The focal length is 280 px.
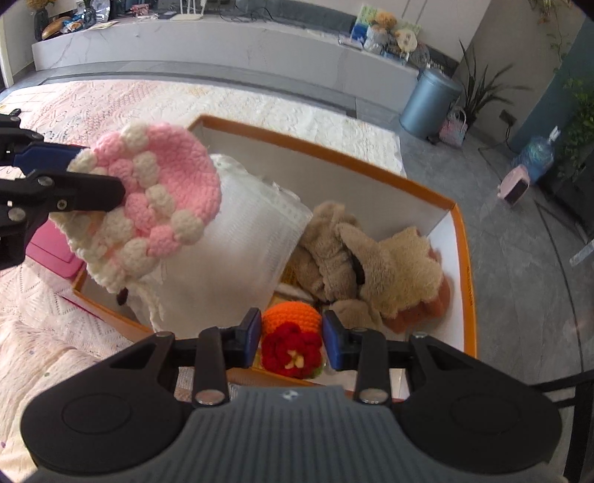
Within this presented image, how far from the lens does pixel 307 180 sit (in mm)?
278

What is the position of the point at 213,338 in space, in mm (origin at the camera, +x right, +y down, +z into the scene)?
(-28, 30, 88)

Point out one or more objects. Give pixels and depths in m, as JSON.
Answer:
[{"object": "orange box", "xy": [460, 237], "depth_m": 0.237}, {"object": "orange crochet ball", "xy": [291, 334], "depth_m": 0.128}]

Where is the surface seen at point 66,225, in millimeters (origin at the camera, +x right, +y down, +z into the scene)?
(-113, -13, 103)

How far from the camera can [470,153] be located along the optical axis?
1.505m

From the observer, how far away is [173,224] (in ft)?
0.414

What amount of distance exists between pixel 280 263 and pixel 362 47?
5.441 ft

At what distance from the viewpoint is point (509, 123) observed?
1.516 meters

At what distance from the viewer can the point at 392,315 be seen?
0.214 metres

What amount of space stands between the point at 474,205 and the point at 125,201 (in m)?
1.473

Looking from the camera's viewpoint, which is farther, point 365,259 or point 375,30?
point 375,30

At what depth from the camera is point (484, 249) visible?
40.46 inches

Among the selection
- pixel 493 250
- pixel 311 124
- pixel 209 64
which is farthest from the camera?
pixel 209 64

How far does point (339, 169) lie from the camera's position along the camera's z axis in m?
0.260

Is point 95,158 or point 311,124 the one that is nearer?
point 95,158

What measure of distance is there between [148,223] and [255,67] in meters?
1.671

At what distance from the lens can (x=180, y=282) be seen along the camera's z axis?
184mm

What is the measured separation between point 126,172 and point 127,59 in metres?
2.034
